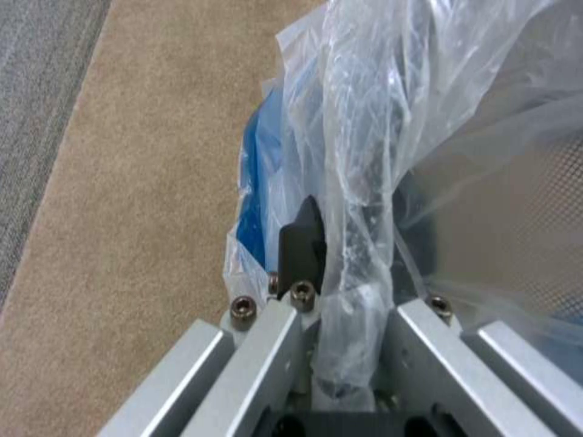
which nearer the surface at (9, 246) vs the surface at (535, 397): The surface at (535, 397).
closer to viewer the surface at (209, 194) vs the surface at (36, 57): The surface at (209, 194).
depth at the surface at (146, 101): 48.6 cm.
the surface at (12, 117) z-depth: 48.3 cm.
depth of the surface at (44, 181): 44.7 cm.
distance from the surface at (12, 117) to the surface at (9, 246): 18.0 cm.
